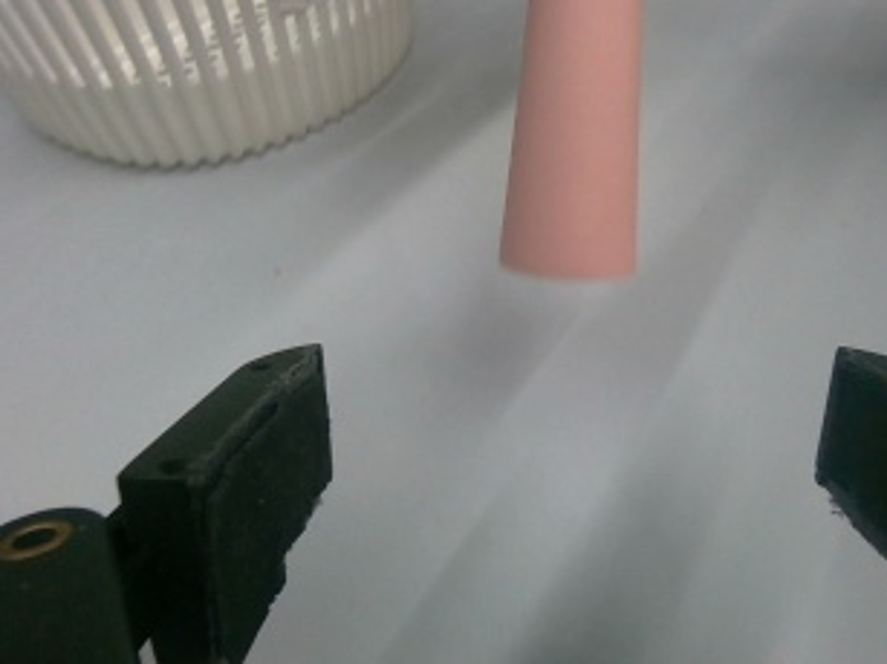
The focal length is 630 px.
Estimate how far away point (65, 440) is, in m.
0.150
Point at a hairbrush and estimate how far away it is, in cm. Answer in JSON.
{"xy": [573, 154], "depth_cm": 12.1}
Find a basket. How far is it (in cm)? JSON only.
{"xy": [180, 70], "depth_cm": 17.9}
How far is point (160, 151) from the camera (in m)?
0.199
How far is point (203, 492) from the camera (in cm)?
6.3
